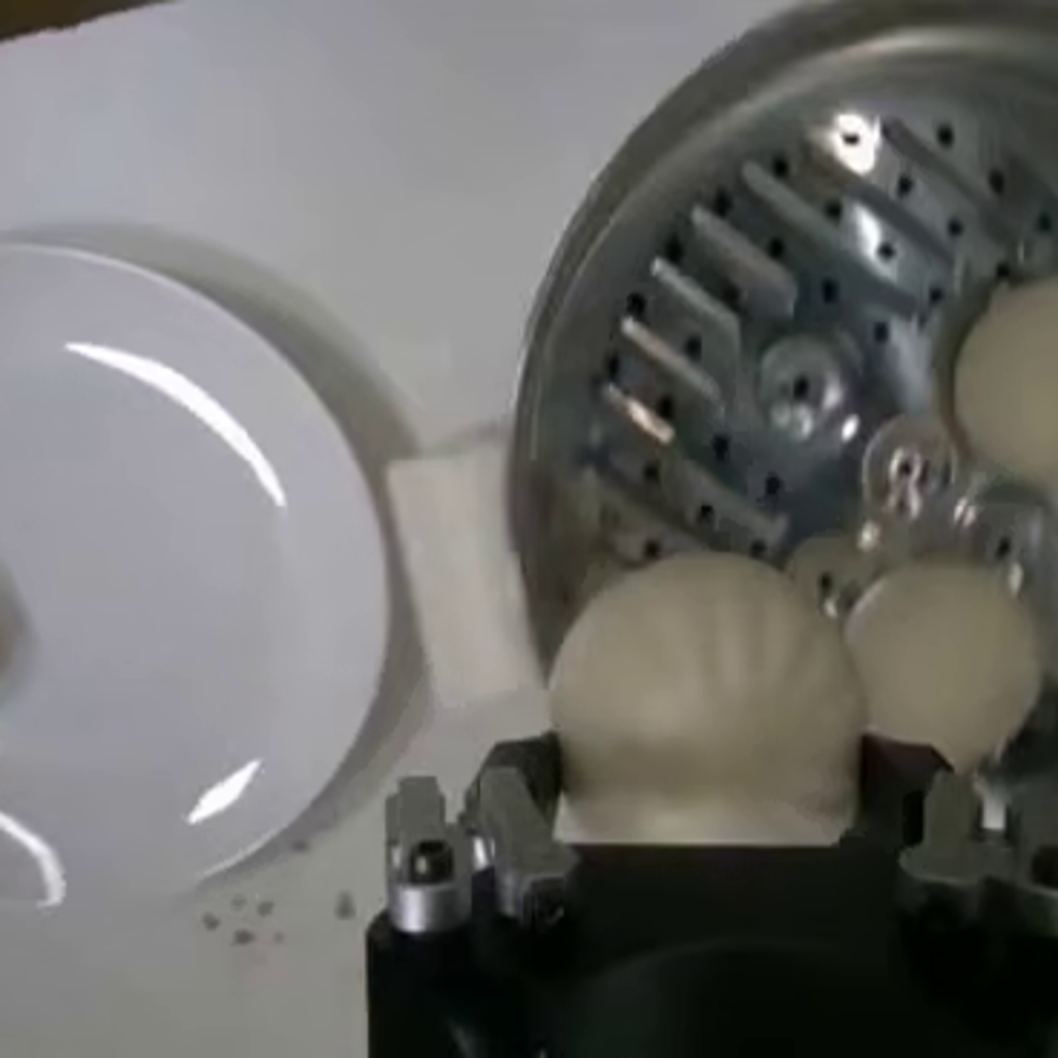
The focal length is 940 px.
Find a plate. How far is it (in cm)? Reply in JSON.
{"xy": [18, 418], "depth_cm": 44.6}
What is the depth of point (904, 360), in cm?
35.0
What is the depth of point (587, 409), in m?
0.331
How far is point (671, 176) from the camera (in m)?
0.310
